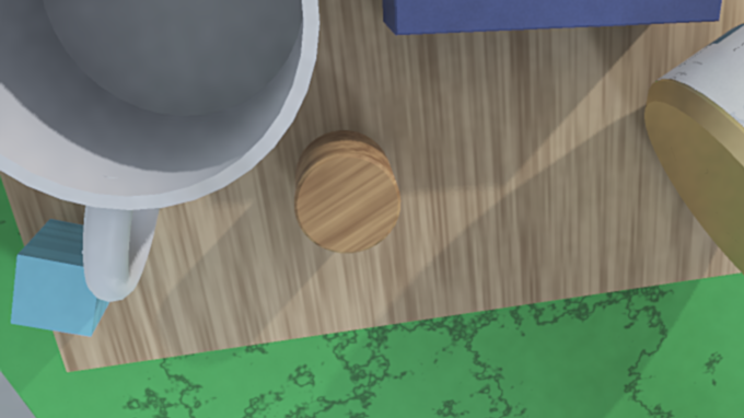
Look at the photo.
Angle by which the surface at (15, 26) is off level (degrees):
90 deg
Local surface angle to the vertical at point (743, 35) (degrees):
3 deg
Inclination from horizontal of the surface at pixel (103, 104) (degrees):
90 deg
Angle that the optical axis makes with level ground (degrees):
69 deg
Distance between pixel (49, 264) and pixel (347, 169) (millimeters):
88 millimeters
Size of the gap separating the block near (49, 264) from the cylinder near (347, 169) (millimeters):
58 millimeters
